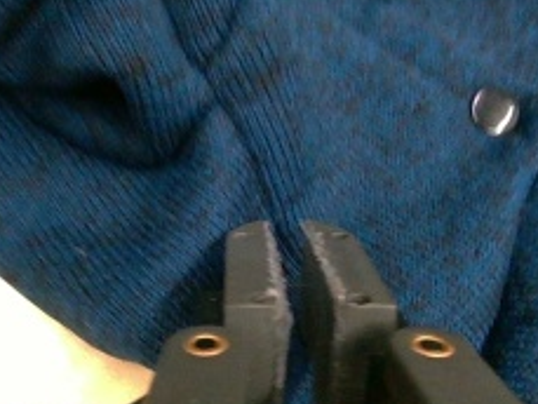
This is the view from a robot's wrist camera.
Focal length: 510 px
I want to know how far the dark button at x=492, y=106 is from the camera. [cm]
11.9 cm
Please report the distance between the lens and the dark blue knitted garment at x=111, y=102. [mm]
94 mm
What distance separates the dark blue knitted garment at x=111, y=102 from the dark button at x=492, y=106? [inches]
3.4 in
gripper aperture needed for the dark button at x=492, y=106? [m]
0.011 m
